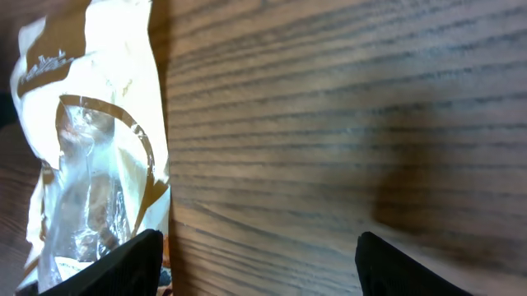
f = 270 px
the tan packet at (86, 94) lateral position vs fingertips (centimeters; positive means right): -11
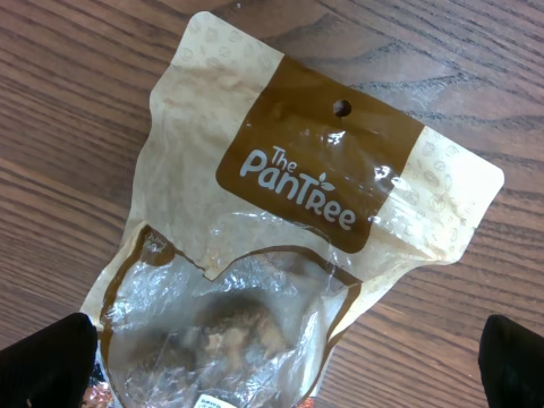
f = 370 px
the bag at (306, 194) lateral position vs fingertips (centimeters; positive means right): 1
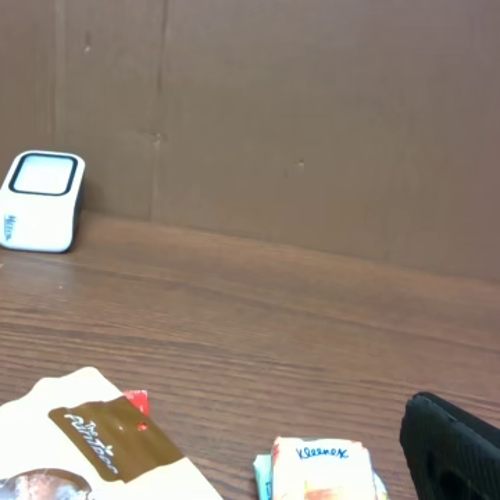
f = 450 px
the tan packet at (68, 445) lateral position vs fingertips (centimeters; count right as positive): -7
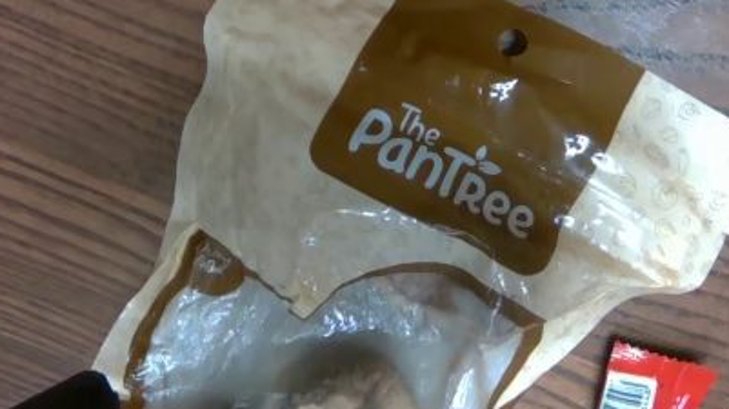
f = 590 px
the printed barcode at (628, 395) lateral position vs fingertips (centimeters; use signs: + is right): 7
